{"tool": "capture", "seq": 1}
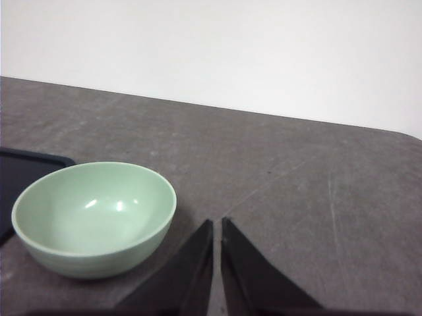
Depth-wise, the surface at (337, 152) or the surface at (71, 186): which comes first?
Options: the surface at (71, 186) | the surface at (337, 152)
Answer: the surface at (71, 186)
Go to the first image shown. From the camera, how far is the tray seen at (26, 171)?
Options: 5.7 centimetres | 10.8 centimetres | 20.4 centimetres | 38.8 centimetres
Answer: 38.8 centimetres
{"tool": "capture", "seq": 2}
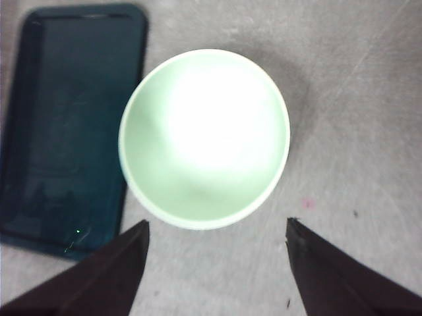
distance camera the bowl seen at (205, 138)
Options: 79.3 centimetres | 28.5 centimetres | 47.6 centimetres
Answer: 28.5 centimetres
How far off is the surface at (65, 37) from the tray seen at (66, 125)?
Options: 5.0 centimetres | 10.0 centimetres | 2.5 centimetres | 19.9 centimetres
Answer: 10.0 centimetres
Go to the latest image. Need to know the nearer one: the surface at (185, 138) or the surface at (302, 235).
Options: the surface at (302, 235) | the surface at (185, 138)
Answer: the surface at (302, 235)
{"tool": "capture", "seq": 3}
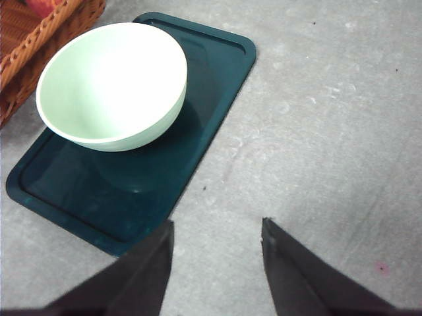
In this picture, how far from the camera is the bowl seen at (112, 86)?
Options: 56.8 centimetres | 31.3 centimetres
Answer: 31.3 centimetres
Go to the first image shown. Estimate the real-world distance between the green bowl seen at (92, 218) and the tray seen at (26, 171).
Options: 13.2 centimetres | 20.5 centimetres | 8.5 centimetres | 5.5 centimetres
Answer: 13.2 centimetres
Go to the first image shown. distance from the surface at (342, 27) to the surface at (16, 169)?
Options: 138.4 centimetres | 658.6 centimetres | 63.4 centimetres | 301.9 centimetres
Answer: 63.4 centimetres
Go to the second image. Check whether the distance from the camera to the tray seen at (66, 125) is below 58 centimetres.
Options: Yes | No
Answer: Yes
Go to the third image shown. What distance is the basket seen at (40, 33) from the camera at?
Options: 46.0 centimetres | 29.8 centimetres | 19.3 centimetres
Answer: 29.8 centimetres
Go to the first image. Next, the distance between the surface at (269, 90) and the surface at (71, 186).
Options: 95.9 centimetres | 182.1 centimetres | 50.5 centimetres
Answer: 50.5 centimetres
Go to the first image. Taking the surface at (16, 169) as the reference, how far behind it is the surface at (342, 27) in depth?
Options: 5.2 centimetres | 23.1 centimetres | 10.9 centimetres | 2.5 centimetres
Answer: 23.1 centimetres
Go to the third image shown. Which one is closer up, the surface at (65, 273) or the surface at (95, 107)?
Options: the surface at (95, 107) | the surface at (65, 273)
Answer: the surface at (65, 273)
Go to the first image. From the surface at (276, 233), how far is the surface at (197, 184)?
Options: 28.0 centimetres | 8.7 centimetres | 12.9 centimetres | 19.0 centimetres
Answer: 12.9 centimetres
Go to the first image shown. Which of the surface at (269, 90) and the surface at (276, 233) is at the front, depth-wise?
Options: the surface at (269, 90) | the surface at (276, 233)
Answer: the surface at (276, 233)
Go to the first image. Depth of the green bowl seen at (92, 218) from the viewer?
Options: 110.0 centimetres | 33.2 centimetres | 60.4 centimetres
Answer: 33.2 centimetres
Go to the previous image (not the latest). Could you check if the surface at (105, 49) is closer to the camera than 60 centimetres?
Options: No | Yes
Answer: Yes
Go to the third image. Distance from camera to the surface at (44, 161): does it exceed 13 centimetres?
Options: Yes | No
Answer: Yes
